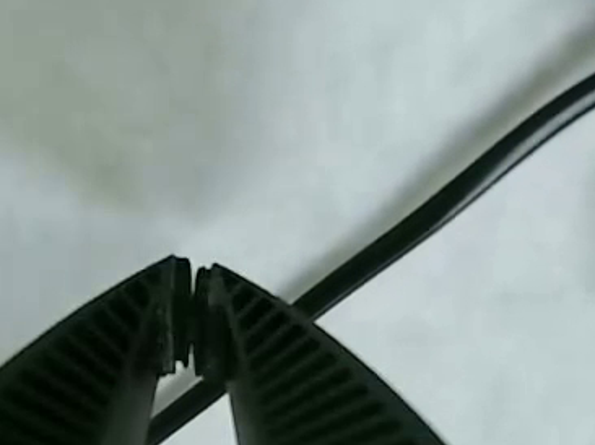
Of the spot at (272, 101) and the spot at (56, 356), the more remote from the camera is the spot at (272, 101).
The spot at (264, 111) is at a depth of 125 mm.
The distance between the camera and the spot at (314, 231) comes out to 137 mm.
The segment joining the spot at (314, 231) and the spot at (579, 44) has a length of 53 mm.
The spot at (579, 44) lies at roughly 121 mm from the camera.
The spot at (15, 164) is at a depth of 127 mm.
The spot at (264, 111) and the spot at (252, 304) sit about 33 mm from each other.
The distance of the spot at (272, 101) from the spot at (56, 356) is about 54 mm.
